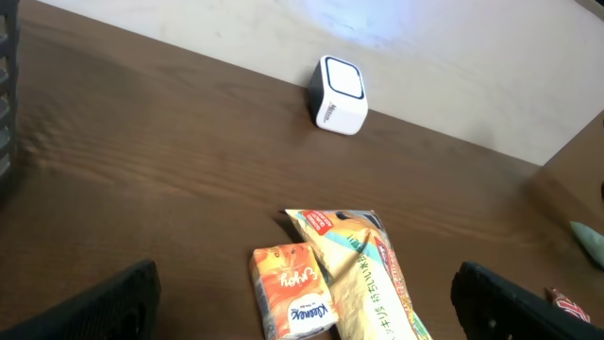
I need to know if the spot at pixel x=468, y=171 is closer than 97 cm to the camera.
Yes.

What's the z-distance of the spot at pixel x=380, y=297 from the camera?
The camera is separated from the spot at pixel x=380, y=297 by 23 cm.

Estimate, in the real 3D scene, the distance from the spot at pixel x=230, y=80 to the spot at pixel x=468, y=171.
Straight-line distance, the spot at pixel x=230, y=80 to the spot at pixel x=468, y=171: 52 cm.

Which object lies further away from the lens, the spot at pixel x=342, y=29 or the spot at pixel x=223, y=272?
When the spot at pixel x=342, y=29 and the spot at pixel x=223, y=272 are compared by camera distance, the farther is the spot at pixel x=342, y=29.

Along the viewing direction, how far away is the spot at pixel x=235, y=182?
The spot at pixel x=235, y=182 appears at a camera distance of 34 cm.

Need depth of the spot at pixel x=230, y=80 from the camera.
In this image, the depth of the spot at pixel x=230, y=80 is roughly 51 cm.

